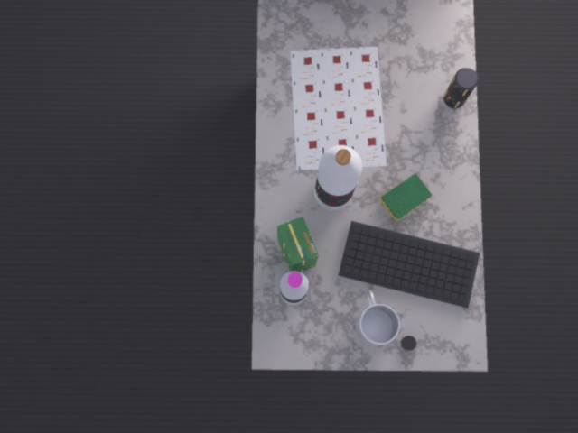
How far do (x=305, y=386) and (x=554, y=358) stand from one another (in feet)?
2.653

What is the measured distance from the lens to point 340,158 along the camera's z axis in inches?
61.17

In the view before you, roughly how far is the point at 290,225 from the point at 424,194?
359mm

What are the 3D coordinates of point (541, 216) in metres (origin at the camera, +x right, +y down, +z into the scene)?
(0.845, 0.002, 2.680)

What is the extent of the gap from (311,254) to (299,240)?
0.039 metres

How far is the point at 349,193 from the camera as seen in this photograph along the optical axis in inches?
67.63

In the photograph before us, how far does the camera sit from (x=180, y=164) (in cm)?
270.5

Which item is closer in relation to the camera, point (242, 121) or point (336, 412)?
point (336, 412)

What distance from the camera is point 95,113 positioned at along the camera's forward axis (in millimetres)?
2738

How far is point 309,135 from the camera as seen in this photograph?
1.886 metres

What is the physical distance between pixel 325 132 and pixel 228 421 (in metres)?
1.109

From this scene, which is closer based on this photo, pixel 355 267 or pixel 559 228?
pixel 355 267

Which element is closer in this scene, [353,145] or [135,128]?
[353,145]

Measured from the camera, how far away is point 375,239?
1822 millimetres

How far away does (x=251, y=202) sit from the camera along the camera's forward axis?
2.681 meters

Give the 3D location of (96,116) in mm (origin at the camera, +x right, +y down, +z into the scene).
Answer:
(-659, -341, 2735)

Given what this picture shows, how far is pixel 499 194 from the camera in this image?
269.4cm

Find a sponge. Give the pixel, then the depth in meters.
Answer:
(405, 197), 1.833 meters
